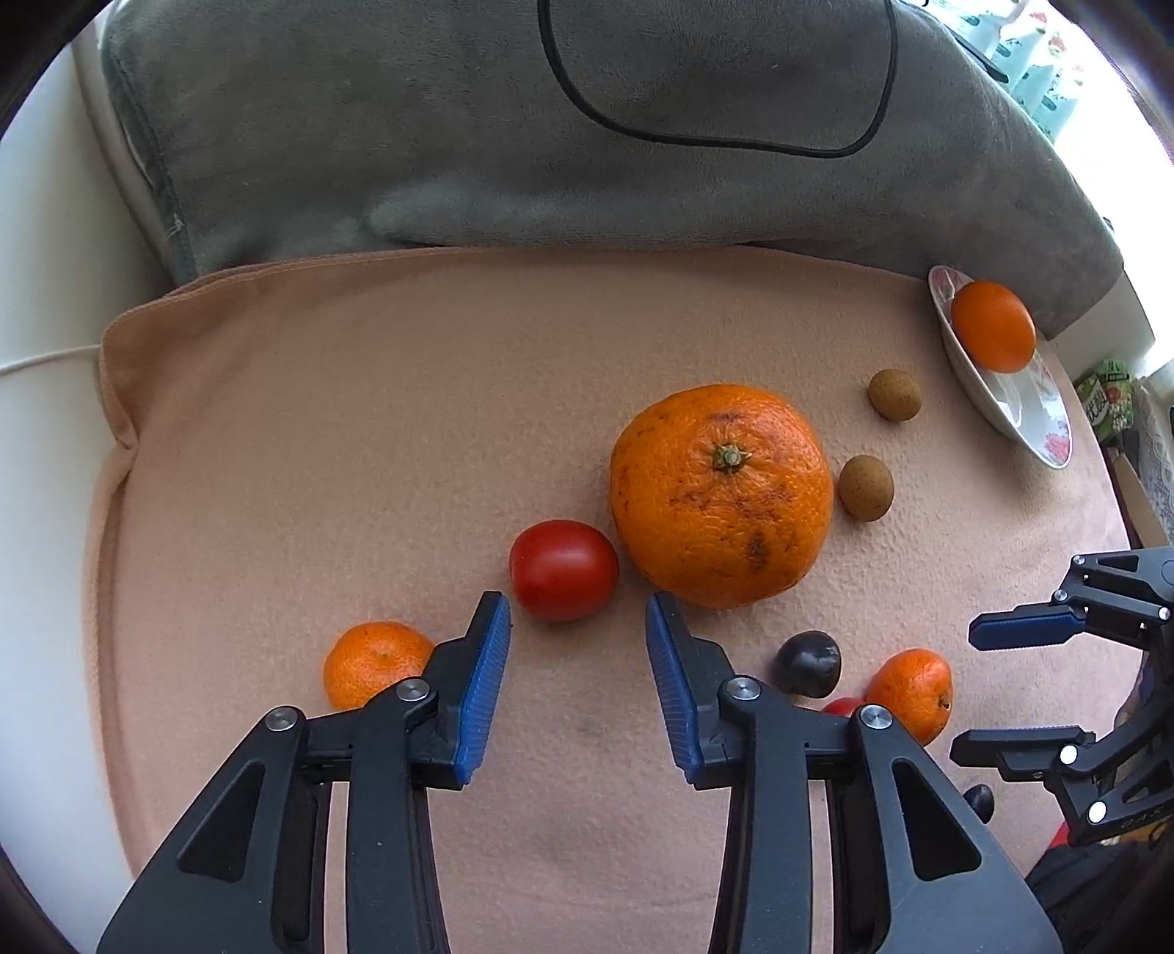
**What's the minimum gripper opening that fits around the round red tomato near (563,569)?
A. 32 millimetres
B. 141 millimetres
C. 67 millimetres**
A

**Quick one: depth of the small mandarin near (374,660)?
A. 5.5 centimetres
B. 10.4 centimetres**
B

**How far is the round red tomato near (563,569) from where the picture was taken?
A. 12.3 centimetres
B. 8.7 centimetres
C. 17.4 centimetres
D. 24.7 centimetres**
A

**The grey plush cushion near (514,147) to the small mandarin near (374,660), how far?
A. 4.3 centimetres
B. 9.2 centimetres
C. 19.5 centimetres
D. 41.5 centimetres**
C

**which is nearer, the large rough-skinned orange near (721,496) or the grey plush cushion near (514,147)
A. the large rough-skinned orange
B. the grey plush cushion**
A

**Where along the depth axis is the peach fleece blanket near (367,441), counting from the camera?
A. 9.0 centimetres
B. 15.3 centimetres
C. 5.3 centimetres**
B

